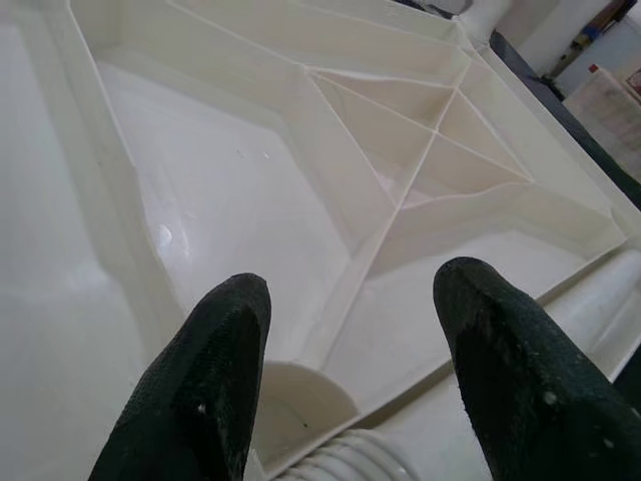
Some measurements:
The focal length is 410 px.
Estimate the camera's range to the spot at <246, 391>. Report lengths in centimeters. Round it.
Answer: Around 8cm.
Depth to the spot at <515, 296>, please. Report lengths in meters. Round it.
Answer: That's 0.08m.
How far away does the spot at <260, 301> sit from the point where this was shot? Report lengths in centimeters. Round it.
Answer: 9cm or so.
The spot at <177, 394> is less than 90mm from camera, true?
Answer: Yes.
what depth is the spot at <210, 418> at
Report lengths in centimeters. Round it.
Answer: It's about 6cm away.
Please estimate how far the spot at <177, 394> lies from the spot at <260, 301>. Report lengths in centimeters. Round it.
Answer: The distance is about 3cm.
